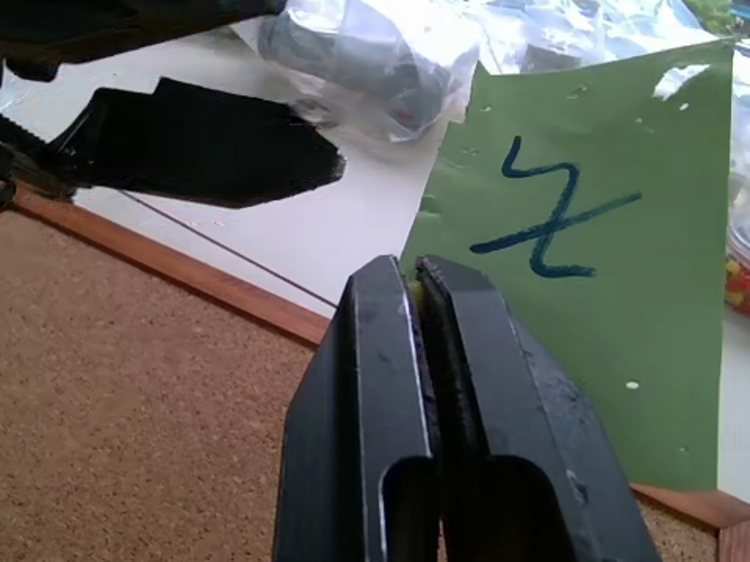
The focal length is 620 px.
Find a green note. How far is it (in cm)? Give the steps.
Position in the image: (578, 187)
Edge pixels: (404, 253), (722, 266)
Span in the image = sqrt((722 - 404)^2 + (266 - 253)^2) = 318 px
Actual span: about 5.6 cm
Distance from the camera = focal length * actual span / span in the image = 620 * 5.6 / 318 = 10.9 cm
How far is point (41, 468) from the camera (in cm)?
21.5
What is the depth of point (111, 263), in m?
0.30
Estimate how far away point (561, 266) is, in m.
0.11
